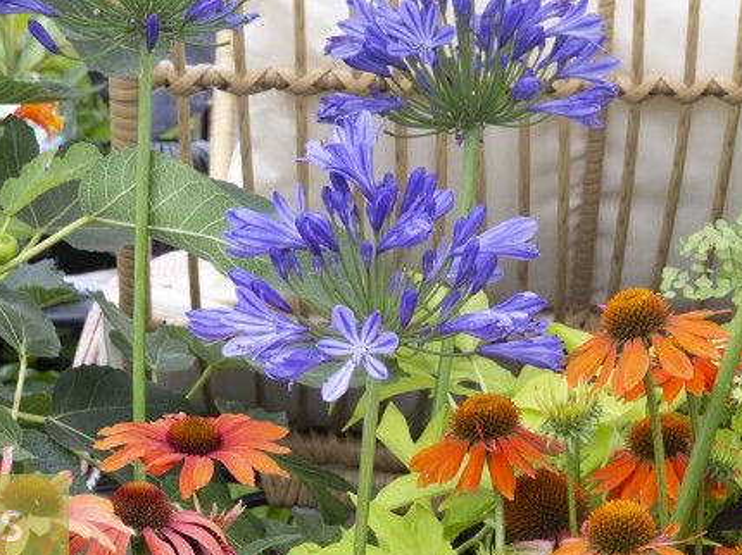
The depth of the agapanthus stem at column 142, row 245 is 1.24 m.
